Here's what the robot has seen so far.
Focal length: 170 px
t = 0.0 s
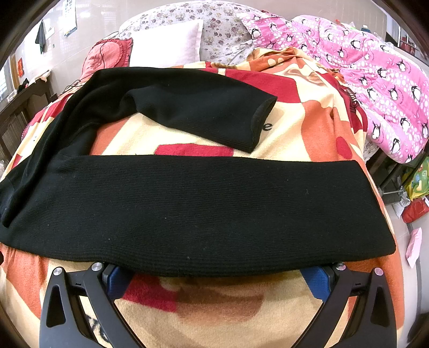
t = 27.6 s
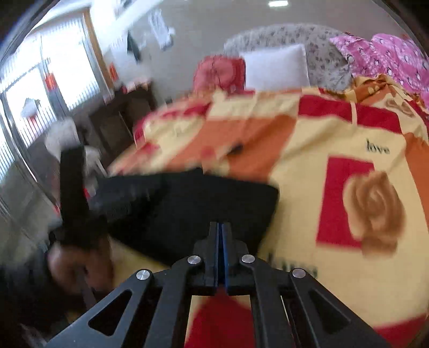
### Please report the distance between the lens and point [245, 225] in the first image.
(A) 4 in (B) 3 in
A

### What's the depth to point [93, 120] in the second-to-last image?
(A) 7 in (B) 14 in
A

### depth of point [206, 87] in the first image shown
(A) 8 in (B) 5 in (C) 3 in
A

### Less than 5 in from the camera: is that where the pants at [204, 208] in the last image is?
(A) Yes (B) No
B

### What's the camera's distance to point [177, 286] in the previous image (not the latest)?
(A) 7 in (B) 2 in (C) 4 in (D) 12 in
C

